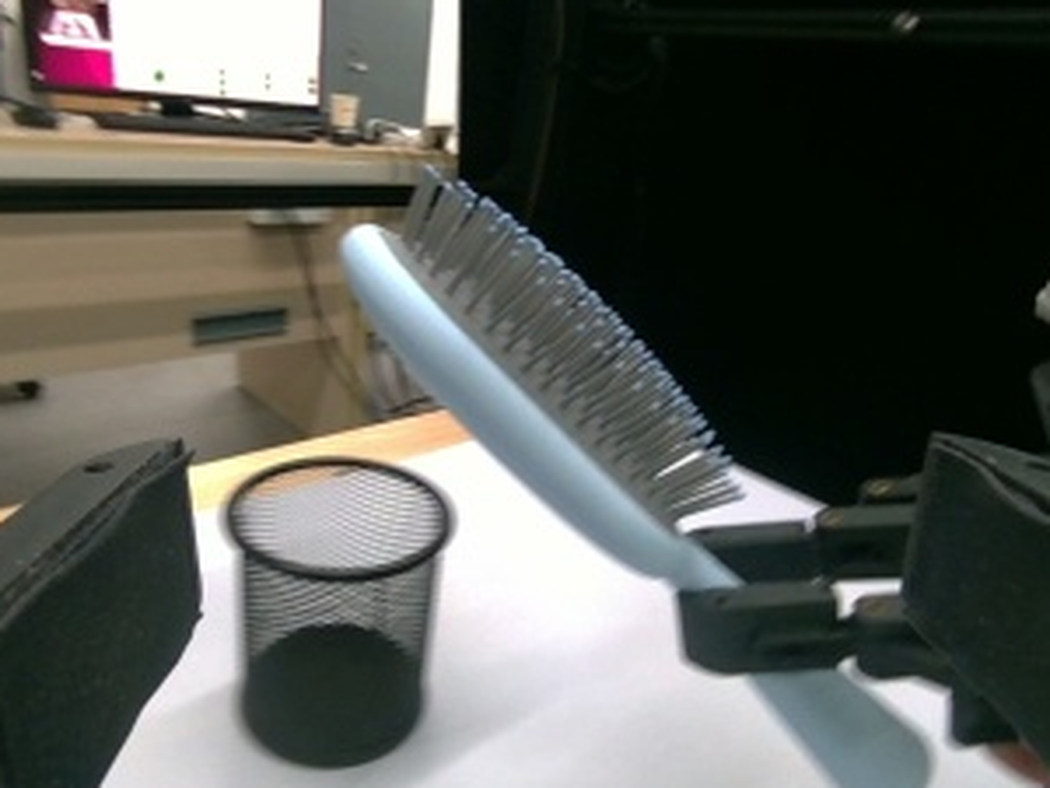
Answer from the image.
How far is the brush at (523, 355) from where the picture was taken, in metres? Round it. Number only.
0.18

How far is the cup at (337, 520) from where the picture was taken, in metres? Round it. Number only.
0.33

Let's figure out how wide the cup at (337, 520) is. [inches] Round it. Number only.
3

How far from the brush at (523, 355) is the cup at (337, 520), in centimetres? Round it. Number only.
18

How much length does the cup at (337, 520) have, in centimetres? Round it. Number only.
13

